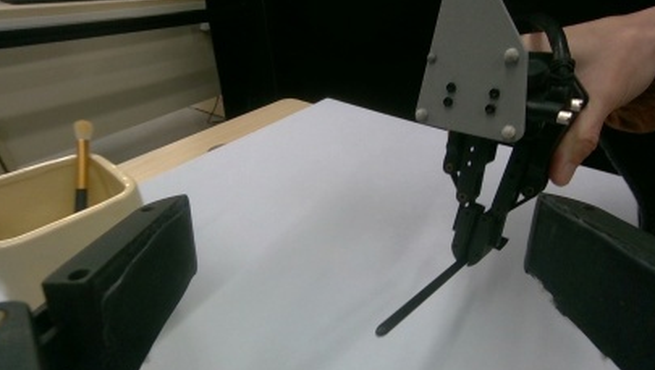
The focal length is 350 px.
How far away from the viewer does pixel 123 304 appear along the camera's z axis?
0.202ft

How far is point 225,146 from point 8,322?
0.47 m

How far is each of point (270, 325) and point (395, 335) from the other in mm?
94

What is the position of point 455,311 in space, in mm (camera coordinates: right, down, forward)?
(103, 102, 284)

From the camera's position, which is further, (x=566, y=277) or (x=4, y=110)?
(x=4, y=110)

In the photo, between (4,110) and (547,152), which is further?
(4,110)

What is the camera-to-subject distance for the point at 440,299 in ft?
0.96

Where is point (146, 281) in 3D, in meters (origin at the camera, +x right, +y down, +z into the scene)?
(-0.036, 0.019, 0.069)

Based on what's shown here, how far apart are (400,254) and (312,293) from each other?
0.311ft

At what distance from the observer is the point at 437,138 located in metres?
0.55

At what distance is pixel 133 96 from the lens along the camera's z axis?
4.797 ft

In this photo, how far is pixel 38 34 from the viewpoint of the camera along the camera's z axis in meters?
0.83

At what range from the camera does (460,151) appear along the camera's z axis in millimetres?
236

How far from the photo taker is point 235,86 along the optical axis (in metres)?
1.42

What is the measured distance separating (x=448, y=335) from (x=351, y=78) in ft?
3.53

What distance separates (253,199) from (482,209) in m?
0.25

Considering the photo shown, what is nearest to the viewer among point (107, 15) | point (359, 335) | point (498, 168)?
point (359, 335)

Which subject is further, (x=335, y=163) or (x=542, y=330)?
(x=335, y=163)

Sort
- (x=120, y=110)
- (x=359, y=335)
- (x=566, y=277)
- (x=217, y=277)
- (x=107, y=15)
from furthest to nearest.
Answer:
1. (x=120, y=110)
2. (x=107, y=15)
3. (x=217, y=277)
4. (x=359, y=335)
5. (x=566, y=277)

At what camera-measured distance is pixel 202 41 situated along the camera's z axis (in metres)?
1.66

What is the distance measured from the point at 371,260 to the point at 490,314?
0.11 meters

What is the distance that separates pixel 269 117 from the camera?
647 mm

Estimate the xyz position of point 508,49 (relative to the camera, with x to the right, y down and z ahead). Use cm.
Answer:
(8.1, -6.1, 15.8)
